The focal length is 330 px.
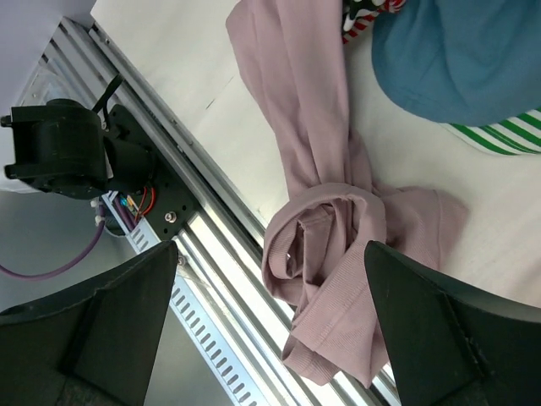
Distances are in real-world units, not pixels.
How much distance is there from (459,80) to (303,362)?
266 mm

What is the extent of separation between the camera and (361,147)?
298mm

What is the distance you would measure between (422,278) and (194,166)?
35.0 cm

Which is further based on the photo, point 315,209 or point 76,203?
point 76,203

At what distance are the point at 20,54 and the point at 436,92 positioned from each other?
619 mm

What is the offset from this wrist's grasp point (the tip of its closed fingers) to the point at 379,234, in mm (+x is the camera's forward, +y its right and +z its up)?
(99, 81, -2)

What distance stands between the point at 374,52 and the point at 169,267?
0.271 m

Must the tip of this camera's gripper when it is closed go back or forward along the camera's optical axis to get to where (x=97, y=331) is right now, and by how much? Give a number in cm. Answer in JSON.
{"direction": "back", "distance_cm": 6.6}

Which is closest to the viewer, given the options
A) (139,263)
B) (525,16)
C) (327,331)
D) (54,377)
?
(54,377)

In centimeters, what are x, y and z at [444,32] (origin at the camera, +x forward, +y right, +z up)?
(23.4, 12.2, 12.5)

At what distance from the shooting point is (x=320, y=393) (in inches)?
12.78

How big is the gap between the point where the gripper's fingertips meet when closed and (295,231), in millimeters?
142

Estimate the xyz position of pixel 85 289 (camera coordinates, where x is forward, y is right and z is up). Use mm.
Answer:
(91, -52, -23)

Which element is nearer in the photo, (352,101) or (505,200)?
(505,200)

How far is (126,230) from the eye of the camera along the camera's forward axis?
447 millimetres

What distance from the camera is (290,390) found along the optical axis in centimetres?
33.8

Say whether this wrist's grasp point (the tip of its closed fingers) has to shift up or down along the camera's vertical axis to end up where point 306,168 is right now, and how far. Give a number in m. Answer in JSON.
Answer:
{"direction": "up", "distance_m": 0.054}

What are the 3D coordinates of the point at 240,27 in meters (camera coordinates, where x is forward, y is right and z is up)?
(0.347, -0.035, 0.189)

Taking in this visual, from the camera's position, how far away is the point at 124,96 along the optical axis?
45.4cm

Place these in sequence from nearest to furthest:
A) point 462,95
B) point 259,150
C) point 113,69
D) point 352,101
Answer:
point 462,95 → point 352,101 → point 259,150 → point 113,69

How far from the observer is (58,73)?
529 millimetres

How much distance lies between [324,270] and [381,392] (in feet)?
0.424

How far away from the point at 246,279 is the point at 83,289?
281 mm

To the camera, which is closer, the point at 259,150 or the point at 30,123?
the point at 30,123

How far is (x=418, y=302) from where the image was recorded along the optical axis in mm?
97

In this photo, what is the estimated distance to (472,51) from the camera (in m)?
0.224

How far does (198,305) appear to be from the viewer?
1.283 ft
